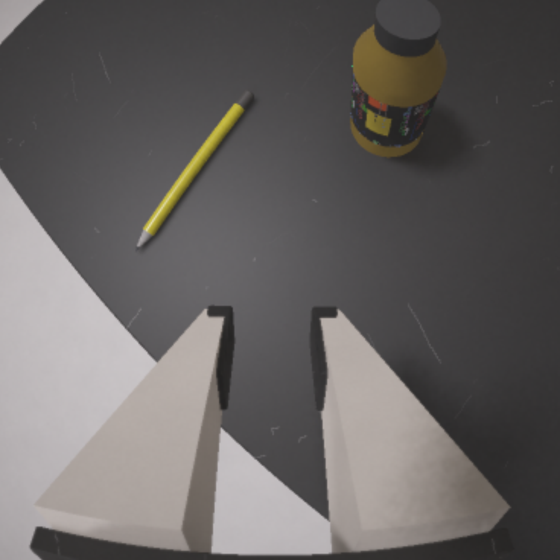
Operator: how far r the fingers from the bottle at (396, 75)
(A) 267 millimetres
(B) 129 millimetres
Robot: (B)
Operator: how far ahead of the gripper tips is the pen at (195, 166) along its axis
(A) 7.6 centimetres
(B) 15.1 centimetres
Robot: (B)
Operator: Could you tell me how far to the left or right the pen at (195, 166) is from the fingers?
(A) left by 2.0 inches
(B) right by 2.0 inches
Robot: (A)
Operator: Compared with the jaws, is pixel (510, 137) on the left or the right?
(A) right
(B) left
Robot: (A)
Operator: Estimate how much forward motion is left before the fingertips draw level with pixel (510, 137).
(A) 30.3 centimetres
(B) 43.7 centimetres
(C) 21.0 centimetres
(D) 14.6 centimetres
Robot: (D)
